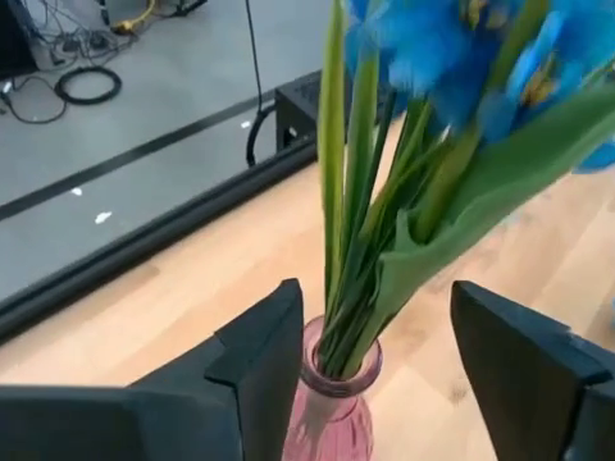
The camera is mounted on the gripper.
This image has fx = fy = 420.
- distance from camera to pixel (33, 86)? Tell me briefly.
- That's 1996 mm.
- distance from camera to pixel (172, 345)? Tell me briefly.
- That's 311 mm.
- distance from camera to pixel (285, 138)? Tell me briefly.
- That's 1158 mm.
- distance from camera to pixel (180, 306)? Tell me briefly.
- That's 331 mm.
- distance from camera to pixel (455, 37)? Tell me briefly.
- That's 79 mm.
